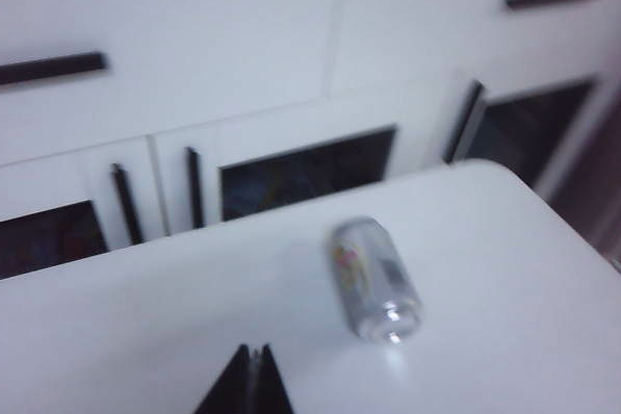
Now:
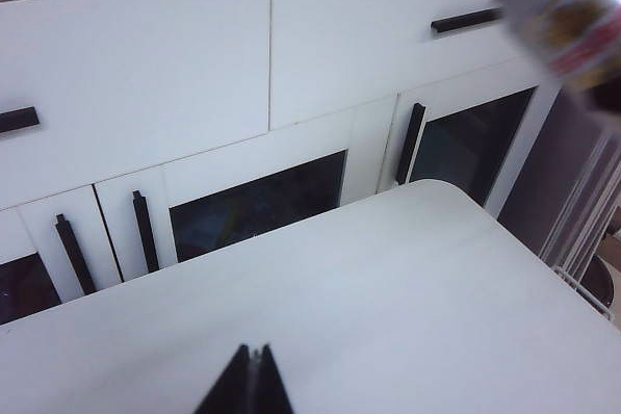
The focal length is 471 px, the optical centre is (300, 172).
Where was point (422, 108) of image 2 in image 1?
[479, 86]
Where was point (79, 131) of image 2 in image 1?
[142, 81]
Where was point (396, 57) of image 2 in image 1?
[461, 31]
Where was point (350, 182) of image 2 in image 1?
[396, 158]
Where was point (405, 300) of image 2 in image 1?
[449, 280]
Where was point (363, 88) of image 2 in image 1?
[423, 61]
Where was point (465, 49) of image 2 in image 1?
[532, 28]
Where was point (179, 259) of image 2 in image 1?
[223, 218]
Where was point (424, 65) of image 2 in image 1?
[489, 41]
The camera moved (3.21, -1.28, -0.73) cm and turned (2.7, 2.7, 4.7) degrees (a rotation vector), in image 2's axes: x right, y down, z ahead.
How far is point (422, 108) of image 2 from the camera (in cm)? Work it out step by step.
Same point in image 1: (479, 86)
Lens distortion: small
Corrected for the turn = (479, 86) rotated by (-2.7, -2.7, -4.7) degrees = (446, 97)
Shift in x = 446 − 422 = 24 px
Pixels from centre = 446 − 300 = 146 px
Depth = (focal length × move right − pixels from centre × move ahead) / shift = (471 × 3.21 − 146 × (-0.73)) / 24 = (1511.91 − (-106.58)) / 24 = 1618.49 / 24 = 67.4 cm
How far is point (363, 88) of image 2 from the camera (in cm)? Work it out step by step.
Same point in image 1: (423, 61)
Lens distortion: small
Corrected for the turn = (423, 61) rotated by (-2.7, -2.7, -4.7) degrees = (390, 77)
Shift in x = 390 − 363 = 27 px
Pixels from centre = 390 − 300 = 90 px
Depth = (focal length × move right − pixels from centre × move ahead) / shift = (471 × 3.21 − 90 × (-0.73)) / 27 = (1511.91 − (-65.7)) / 27 = 1577.61 / 27 = 58.4 cm
